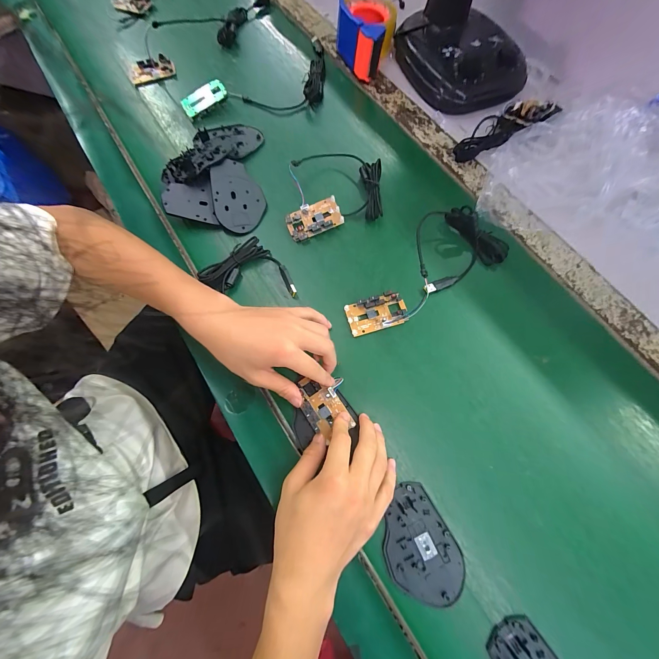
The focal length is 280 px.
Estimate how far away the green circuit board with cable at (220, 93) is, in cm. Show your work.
Edge pixels: (183, 110), (324, 51)
Physical size ≈ 26.8 cm
Size in pixels = sqrt((324 - 183)^2 + (110 - 51)^2) = 153 px
Distance = focal length * physical size / size in pixels = 280 * 26.8 / 153 = 49.0 cm
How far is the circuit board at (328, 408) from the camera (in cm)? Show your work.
Edge pixels: (327, 387), (327, 444)
Physical size ≈ 6.8 cm
Size in pixels = 444 - 387 = 57 px
Distance = focal length * physical size / size in pixels = 280 * 6.8 / 57 = 33.4 cm
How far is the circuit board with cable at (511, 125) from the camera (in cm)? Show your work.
Edge pixels: (454, 160), (555, 103)
Physical size ≈ 17.9 cm
Size in pixels = sqrt((555 - 454)^2 + (160 - 103)^2) = 116 px
Distance = focal length * physical size / size in pixels = 280 * 17.9 / 116 = 43.2 cm
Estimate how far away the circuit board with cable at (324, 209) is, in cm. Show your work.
Edge pixels: (287, 215), (382, 214)
Physical size ≈ 13.9 cm
Size in pixels = sqrt((382 - 287)^2 + (215 - 214)^2) = 95 px
Distance = focal length * physical size / size in pixels = 280 * 13.9 / 95 = 41.0 cm
